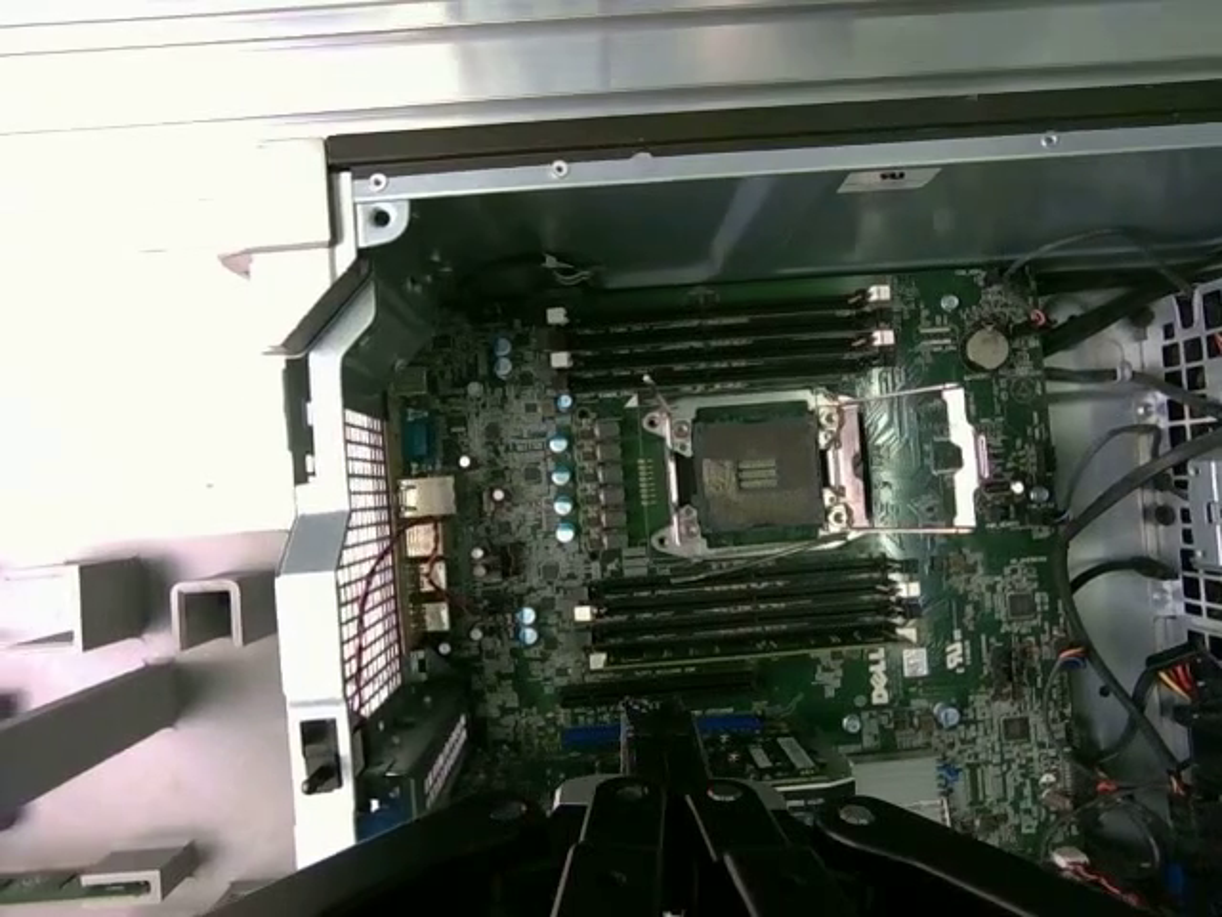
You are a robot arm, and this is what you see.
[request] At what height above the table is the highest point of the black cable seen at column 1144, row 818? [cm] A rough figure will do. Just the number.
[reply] 2
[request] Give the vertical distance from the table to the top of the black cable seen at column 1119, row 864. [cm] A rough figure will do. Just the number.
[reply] 2
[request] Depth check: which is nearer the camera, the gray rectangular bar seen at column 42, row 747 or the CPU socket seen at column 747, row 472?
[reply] gray rectangular bar
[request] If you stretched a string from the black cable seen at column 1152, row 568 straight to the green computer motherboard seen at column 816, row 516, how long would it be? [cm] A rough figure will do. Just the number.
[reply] 17
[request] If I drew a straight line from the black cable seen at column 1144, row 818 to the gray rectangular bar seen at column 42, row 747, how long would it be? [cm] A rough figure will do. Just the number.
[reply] 47
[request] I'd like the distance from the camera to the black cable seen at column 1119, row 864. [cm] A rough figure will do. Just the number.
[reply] 35
